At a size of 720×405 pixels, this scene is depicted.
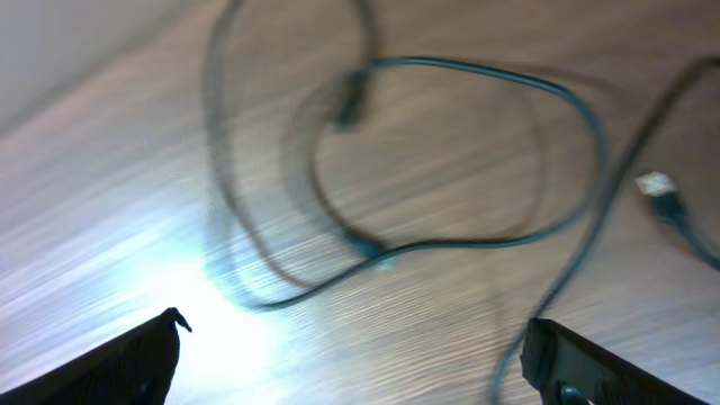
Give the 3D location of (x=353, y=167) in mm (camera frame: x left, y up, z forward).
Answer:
(2, 27, 291)

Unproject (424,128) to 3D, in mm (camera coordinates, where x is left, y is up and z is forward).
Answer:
(-52, 55, 278)

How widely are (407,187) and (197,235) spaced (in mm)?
190

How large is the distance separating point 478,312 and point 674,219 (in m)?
0.142

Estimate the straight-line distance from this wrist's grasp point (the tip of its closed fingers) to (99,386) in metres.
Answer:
0.055

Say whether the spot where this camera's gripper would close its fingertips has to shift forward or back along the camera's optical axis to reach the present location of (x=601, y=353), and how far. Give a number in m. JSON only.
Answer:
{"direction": "back", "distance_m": 0.022}

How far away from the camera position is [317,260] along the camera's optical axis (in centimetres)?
29.6

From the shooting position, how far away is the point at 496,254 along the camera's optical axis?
0.869ft

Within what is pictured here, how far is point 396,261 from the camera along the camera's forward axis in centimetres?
28.1

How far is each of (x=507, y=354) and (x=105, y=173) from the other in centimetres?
38.7

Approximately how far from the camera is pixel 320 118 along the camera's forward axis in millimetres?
298

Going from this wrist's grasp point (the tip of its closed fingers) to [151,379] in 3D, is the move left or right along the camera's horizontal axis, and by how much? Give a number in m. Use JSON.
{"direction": "left", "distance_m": 0.047}

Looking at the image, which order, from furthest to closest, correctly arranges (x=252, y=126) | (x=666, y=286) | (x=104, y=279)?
(x=104, y=279) → (x=252, y=126) → (x=666, y=286)

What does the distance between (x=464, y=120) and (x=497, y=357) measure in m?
0.175

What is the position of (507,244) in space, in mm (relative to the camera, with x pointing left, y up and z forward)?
(-109, -31, 263)

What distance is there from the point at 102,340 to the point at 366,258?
271mm

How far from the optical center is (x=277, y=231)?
305 mm

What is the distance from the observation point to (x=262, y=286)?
307 mm

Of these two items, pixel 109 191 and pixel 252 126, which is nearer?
pixel 252 126

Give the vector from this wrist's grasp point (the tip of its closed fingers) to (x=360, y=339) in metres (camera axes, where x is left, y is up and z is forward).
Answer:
(-0.003, -0.074, 0.192)

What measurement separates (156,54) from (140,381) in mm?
342

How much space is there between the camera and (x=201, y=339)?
320 millimetres

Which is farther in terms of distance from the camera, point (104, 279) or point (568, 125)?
point (104, 279)

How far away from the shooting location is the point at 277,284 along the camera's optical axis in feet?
0.997

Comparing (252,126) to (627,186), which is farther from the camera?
(252,126)

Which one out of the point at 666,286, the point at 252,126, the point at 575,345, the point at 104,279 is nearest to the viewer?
the point at 575,345

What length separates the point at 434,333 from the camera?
274 mm
